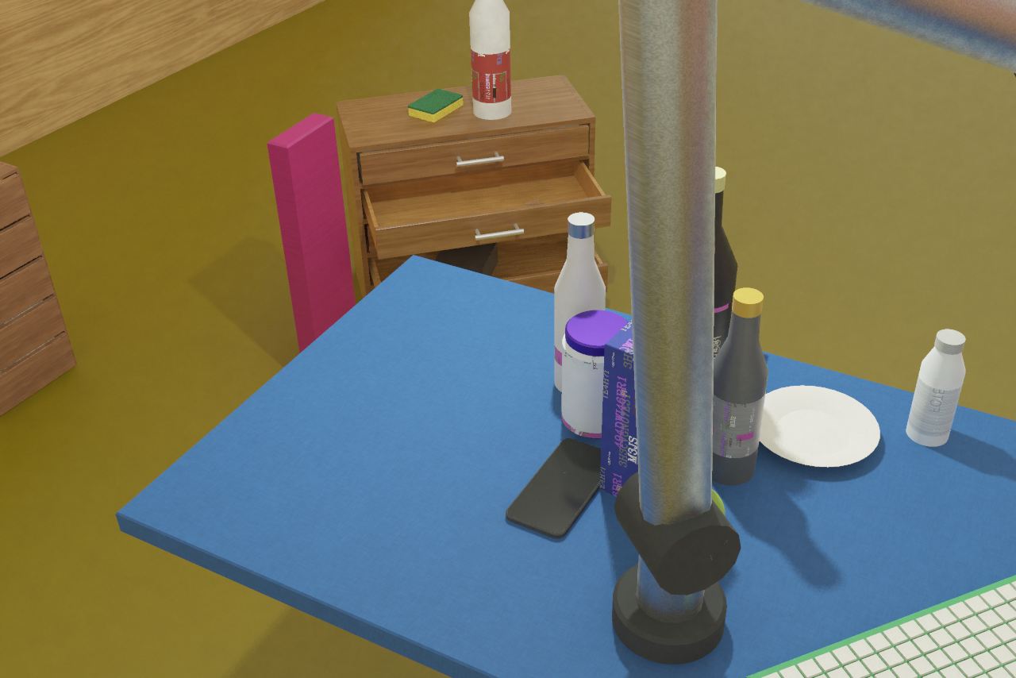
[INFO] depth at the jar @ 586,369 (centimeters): 128
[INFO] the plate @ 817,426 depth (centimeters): 134
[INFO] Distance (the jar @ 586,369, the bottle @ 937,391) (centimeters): 39
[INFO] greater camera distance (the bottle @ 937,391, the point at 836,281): point at 836,281
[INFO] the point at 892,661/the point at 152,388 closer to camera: point at 892,661
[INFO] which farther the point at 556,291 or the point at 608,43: point at 608,43
